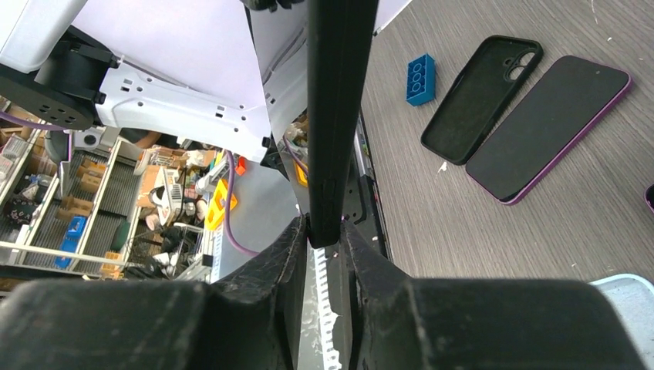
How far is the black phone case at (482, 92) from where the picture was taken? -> 38.1 cm
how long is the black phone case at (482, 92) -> 15.2 cm
